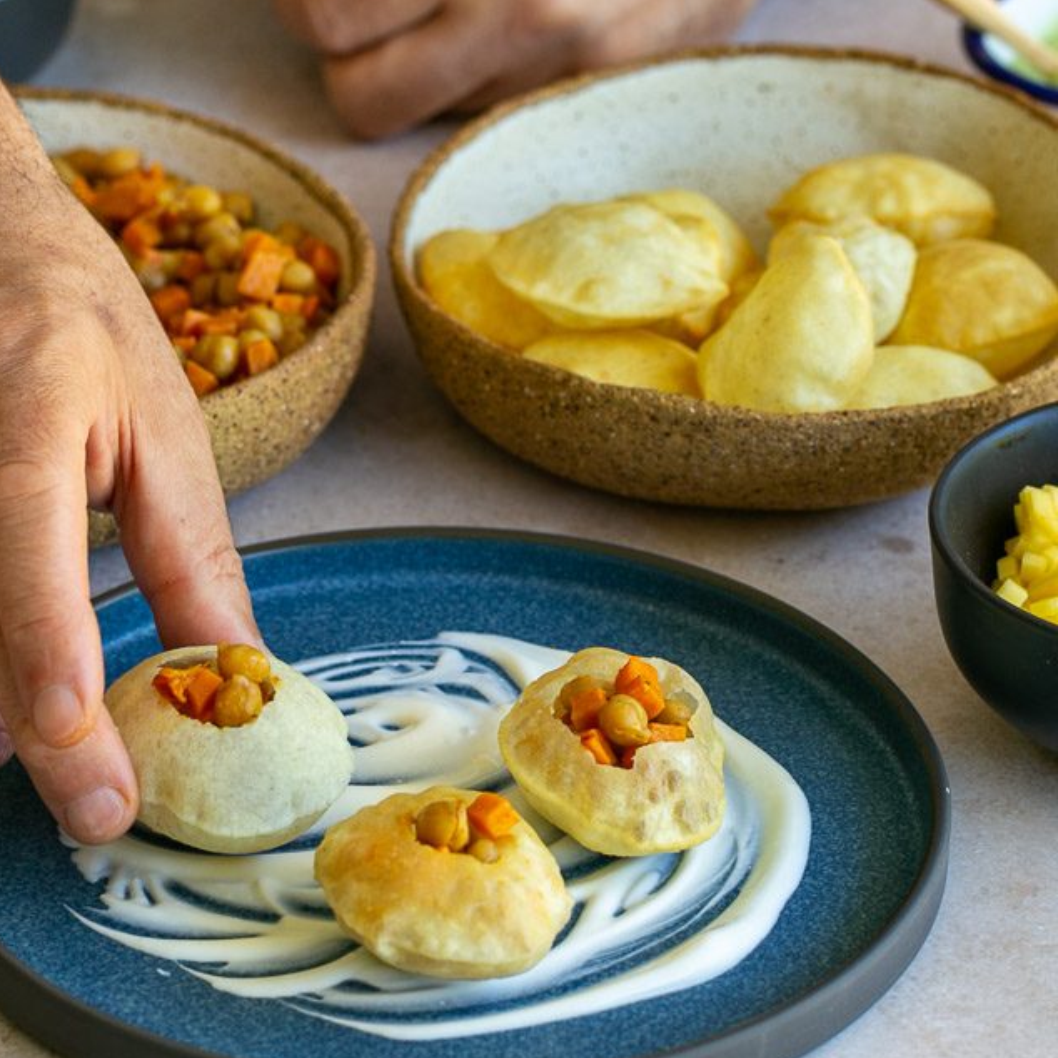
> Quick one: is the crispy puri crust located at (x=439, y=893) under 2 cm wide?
No
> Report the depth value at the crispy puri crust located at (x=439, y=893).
Depth: 62.5 cm.
